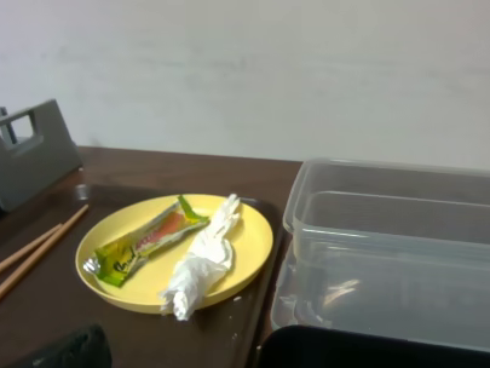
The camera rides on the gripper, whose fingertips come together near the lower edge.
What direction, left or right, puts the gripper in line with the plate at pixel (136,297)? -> It's left for the plate at pixel (136,297).
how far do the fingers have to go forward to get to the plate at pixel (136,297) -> Close to 8.2 in.
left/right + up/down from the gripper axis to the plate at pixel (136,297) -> Move 5.6 in left and 5.3 in down.
